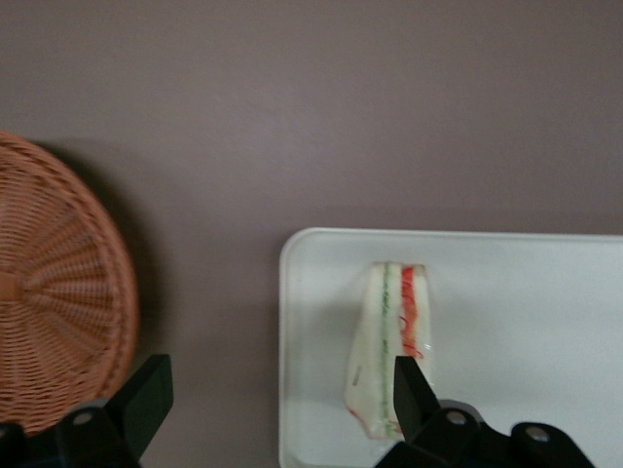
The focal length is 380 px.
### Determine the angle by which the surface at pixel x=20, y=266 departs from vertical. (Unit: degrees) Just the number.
87

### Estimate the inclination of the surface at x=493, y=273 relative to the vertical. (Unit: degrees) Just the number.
90

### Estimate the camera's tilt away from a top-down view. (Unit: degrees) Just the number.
8

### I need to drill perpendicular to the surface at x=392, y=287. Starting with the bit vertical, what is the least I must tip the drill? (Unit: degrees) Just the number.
49

